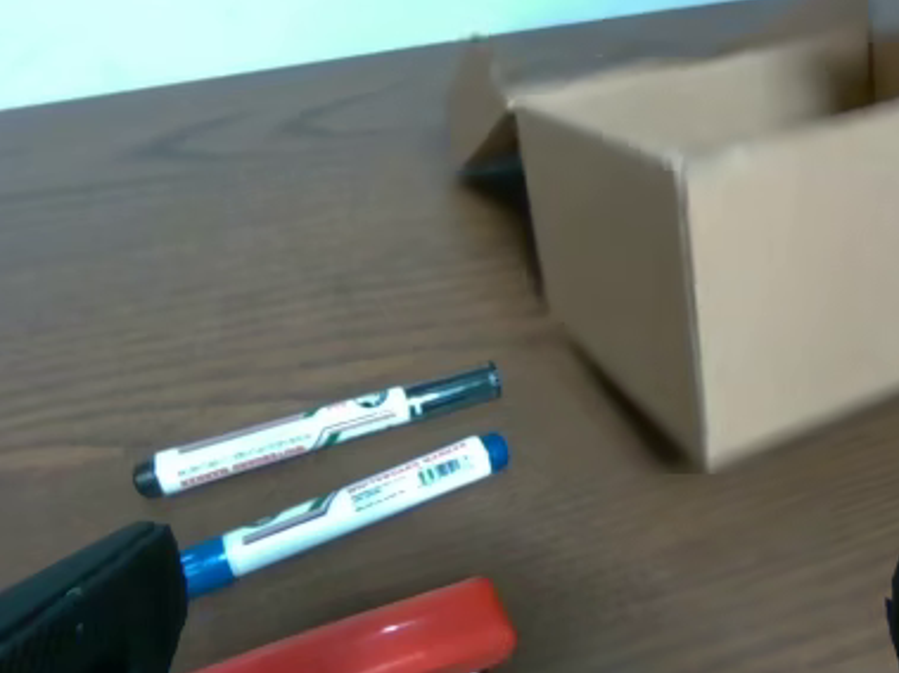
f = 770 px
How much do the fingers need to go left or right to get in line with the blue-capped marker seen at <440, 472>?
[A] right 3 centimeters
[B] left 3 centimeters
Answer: B
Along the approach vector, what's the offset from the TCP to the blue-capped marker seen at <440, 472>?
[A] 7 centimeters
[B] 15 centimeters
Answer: B
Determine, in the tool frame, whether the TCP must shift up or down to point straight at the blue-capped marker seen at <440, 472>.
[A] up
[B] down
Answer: B
